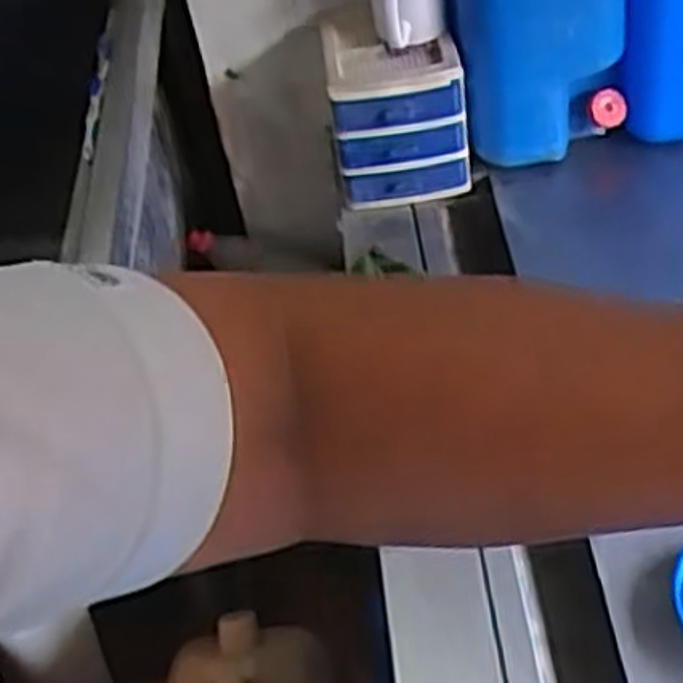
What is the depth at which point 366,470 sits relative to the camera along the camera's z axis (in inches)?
12.51

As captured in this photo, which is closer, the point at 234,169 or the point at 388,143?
the point at 388,143

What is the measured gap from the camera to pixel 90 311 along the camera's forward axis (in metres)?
0.305

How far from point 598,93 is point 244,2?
0.402m

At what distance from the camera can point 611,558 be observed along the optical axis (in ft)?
2.815

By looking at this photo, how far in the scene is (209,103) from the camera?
4.075ft

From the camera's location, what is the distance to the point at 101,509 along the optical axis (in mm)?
279

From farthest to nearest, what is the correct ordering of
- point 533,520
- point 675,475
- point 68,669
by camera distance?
point 68,669, point 533,520, point 675,475

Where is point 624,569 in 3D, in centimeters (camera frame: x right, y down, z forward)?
(22.6, 18.2, 85.1)

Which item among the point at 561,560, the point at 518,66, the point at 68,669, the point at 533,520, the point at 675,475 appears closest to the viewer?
the point at 675,475

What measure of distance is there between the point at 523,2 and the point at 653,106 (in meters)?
0.221

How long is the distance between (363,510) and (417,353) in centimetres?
5.4

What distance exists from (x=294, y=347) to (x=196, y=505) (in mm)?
55

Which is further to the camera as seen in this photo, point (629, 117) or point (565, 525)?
point (629, 117)

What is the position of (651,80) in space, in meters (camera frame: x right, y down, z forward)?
(0.338, -0.283, 1.120)

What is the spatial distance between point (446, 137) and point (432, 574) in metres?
0.478

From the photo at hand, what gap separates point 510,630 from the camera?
82.4cm

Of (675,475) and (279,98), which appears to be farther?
(279,98)

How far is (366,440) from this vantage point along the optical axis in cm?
31.5

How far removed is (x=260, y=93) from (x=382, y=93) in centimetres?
23.2

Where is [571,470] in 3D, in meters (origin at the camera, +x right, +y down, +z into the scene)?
(0.066, 0.037, 0.306)

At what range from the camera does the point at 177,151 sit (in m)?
1.307

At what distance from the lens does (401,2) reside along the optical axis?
1062 millimetres
